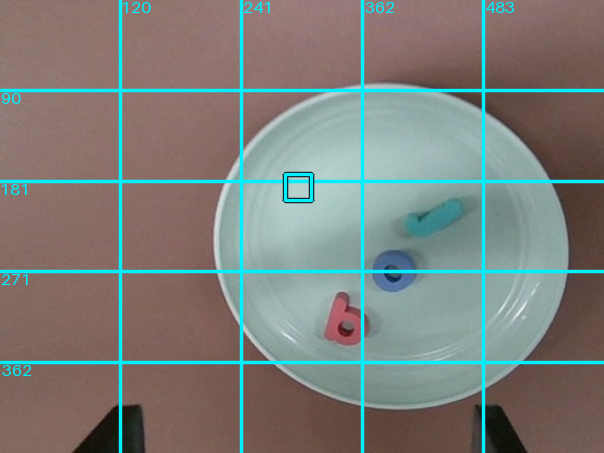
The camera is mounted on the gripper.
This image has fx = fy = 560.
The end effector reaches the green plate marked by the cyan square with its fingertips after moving 1.7 centimetres to the left, 5.9 centimetres up and 16.4 centimetres forward.
